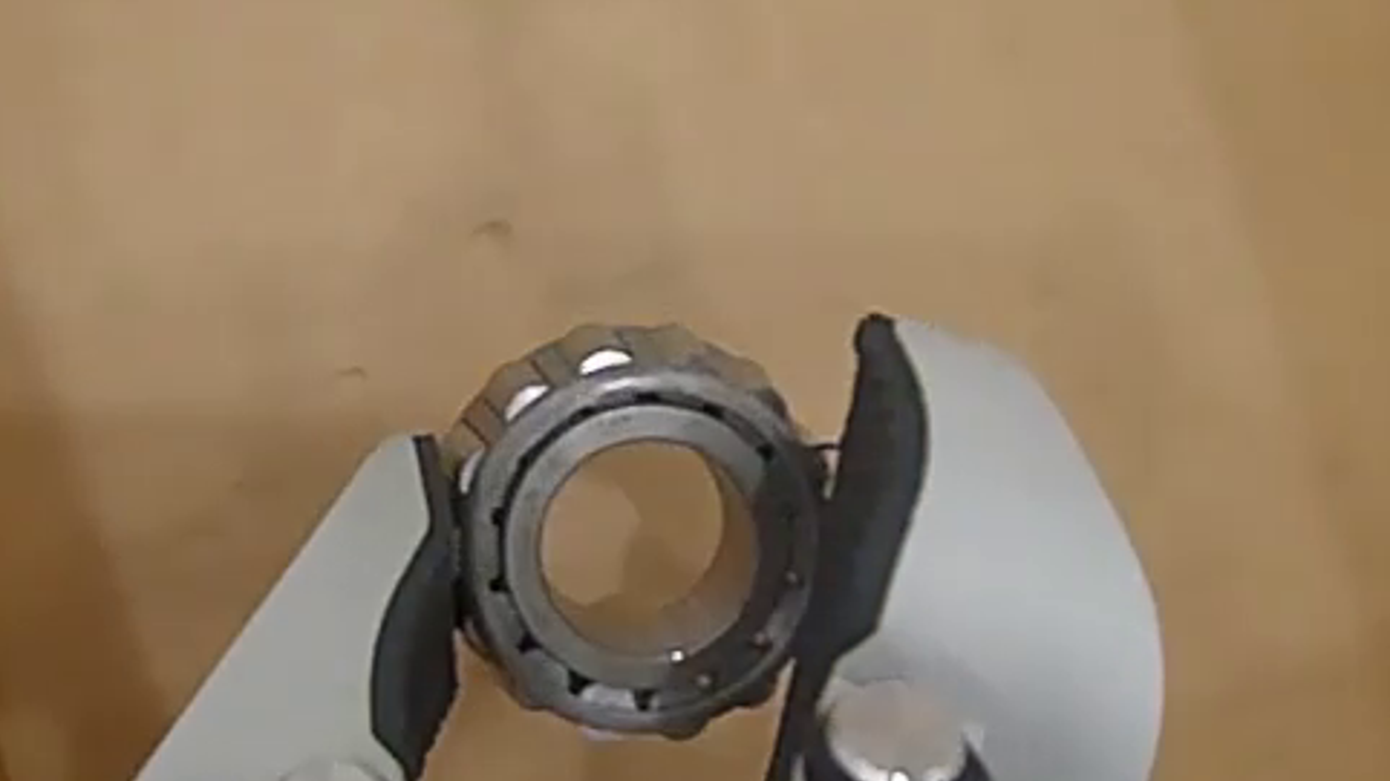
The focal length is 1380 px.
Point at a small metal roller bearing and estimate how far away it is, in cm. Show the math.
Position in the image: (578, 399)
Endpoints: (628, 328), (643, 734)
Span in the image = sqrt((643 - 628)**2 + (734 - 328)**2) = 406 px
Physical span ~ 3.6 cm
Depth = focal length * physical span / span in the image = 1380 * 3.6 / 406 = 12.2 cm
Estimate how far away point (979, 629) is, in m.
0.093
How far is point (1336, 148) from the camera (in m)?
0.169
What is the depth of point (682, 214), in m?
0.165
